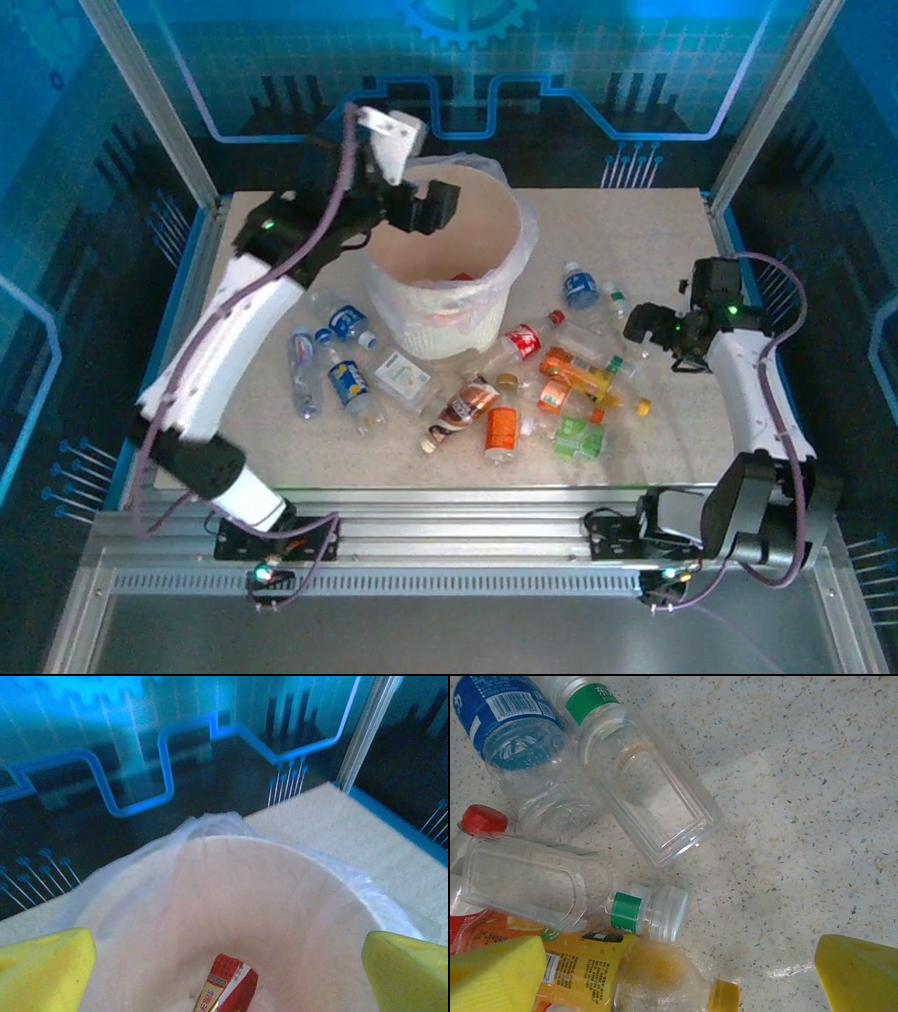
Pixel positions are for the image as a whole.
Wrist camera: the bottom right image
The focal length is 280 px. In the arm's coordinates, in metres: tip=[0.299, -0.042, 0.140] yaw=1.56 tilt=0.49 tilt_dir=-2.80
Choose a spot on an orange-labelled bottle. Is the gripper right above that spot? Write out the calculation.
Orange-labelled bottle: pixel (583, 973)
Spot straight below the gripper: (707, 889)
Error right in the picture ≈ -0.078 m
Error up in the picture ≈ -0.049 m
Picture right, in the arm's axes = (cos(yaw), sin(yaw)) = (cos(1.56), sin(1.56)) = (0.011, 1.000)
Picture up, in the arm's axes = (-sin(yaw), cos(yaw)) = (-1.000, 0.011)
Move = error right · picture right + error up · picture up = -0.078 · (0.011, 1.000) + (-0.049) · (-1.000, 0.011) = (0.048, -0.079) m
Goal = tip + move = (0.299, -0.042) + (0.048, -0.079) = (0.347, -0.121) m
Length of the move = √(0.048² + (-0.079)²) = 0.092 m
Lined up (within 0.02 m)? 0.092 ≥ 0.02, so no
